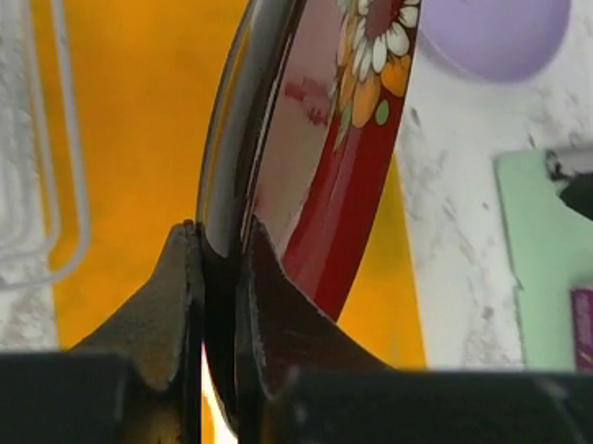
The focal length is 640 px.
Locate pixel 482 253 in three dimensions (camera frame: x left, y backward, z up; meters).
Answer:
(-0.143, -0.522, -0.023)

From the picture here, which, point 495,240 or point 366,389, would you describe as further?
point 495,240

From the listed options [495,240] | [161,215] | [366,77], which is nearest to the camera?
[366,77]

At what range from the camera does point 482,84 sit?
53.0 centimetres

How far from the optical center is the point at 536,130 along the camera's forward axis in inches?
22.11

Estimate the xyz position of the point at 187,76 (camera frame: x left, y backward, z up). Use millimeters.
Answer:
(67, -385, 90)

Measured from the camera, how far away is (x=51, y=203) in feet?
1.130

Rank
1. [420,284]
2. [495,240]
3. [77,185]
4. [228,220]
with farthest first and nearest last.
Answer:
[495,240], [420,284], [77,185], [228,220]

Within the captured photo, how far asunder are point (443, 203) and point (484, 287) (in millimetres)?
75

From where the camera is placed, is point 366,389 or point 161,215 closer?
point 366,389

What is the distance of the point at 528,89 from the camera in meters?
0.559

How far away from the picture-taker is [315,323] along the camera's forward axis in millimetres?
89

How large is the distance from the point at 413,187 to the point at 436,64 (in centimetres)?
10.0

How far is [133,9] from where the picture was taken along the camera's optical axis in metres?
0.369

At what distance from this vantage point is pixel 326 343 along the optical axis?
0.270ft

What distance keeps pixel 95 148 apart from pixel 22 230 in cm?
6.1

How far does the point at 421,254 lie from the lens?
1.601 feet

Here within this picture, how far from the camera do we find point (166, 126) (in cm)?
37.8

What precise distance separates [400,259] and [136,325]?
0.391 m

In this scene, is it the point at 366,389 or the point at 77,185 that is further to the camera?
the point at 77,185

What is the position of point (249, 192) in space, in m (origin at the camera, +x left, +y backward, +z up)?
(0.008, -0.109, 0.005)

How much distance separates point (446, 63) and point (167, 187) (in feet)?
0.835

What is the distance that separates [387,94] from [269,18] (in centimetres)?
11.9
